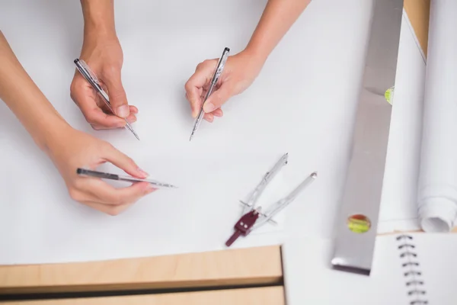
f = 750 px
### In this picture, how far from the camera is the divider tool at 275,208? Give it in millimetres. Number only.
1052

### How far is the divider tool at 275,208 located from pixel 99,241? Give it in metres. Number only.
0.251

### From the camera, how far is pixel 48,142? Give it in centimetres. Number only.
109.8

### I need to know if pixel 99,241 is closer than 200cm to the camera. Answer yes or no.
Yes

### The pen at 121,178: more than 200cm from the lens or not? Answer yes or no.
No

